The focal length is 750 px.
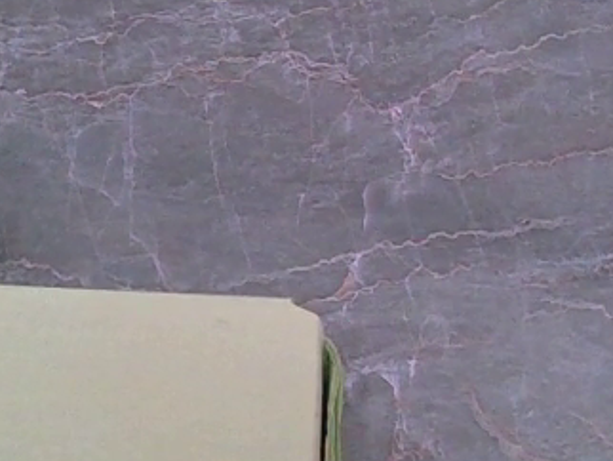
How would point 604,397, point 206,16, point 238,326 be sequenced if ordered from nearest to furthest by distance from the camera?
point 238,326, point 604,397, point 206,16

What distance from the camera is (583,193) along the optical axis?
0.686 ft

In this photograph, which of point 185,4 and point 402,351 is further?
point 185,4

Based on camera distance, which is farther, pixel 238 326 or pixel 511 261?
pixel 511 261

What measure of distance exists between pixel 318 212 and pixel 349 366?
4.3 centimetres

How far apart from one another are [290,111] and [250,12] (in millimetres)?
33

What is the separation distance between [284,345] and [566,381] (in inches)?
5.00

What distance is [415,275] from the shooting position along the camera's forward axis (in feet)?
0.671

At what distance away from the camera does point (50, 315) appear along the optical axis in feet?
0.329

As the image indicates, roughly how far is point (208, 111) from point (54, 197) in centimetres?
5.0

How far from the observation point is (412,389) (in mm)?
198

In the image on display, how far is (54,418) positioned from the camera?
9.1 centimetres

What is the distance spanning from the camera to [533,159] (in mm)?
211

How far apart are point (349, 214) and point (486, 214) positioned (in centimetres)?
3.8

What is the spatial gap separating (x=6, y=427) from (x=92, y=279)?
0.117 m

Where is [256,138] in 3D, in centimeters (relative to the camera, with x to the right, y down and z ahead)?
(-1.4, -2.6, 21.3)

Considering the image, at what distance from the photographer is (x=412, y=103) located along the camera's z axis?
0.706ft

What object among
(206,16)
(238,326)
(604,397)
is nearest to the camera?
(238,326)

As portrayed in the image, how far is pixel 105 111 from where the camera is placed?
21.5 cm

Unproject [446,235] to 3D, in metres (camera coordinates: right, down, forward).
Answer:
(0.039, 0.001, 0.207)

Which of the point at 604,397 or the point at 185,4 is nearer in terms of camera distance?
the point at 604,397

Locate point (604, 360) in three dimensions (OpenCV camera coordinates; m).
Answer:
(0.081, 0.035, 0.199)

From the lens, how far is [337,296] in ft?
0.667
